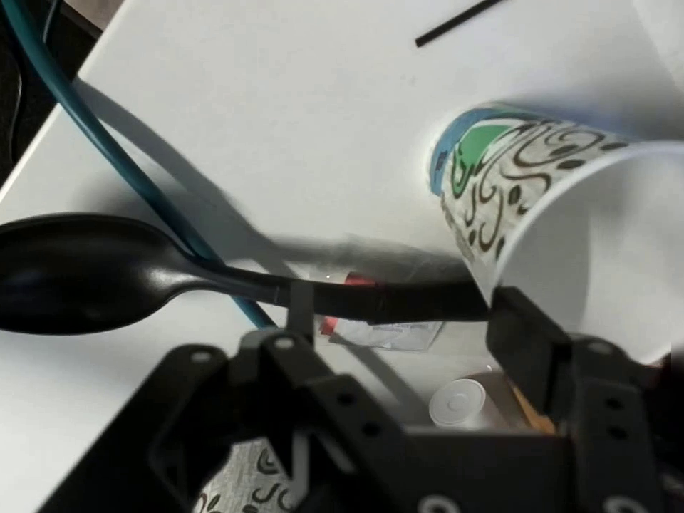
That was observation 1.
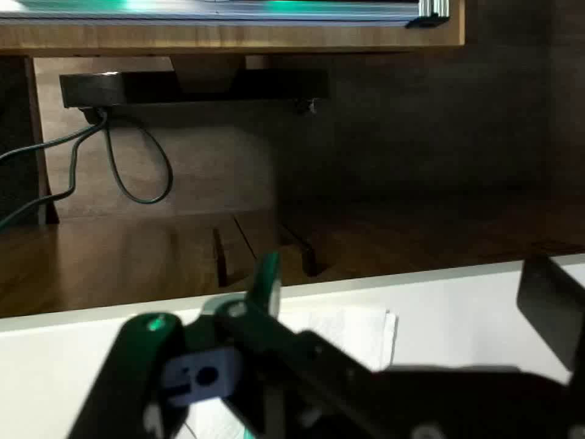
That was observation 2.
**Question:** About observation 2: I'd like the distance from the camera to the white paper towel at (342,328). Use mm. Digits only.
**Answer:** 435

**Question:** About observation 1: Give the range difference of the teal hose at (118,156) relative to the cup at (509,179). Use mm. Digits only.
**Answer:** 36

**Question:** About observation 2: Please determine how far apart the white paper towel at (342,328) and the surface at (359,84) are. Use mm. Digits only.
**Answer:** 1031

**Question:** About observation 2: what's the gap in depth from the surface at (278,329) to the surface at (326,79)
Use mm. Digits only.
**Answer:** 1063

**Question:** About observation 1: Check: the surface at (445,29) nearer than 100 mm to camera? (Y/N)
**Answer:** N

